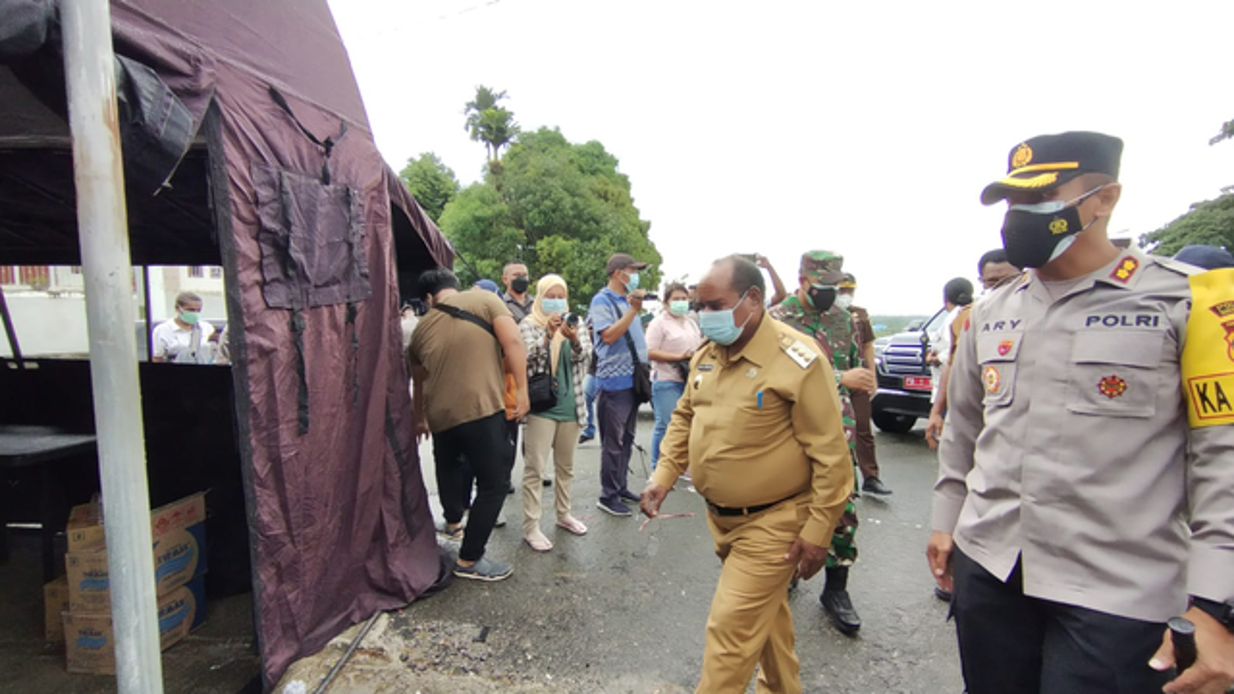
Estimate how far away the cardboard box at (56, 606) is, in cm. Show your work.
Edges: (56, 577), (56, 645)
Real span ≈ 35.7 cm
Span in pixels = 645 − 577 = 68 px
Focal length ≈ 610 px
Distance from the camera = focal length × real span ÷ span in pixels = 610 × 35.7 ÷ 68 = 320.2 cm
